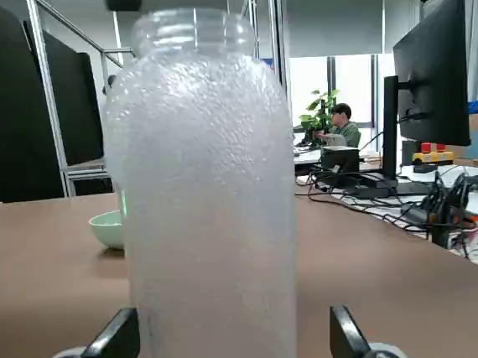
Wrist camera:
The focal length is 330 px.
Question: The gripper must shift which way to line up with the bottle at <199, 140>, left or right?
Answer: Left

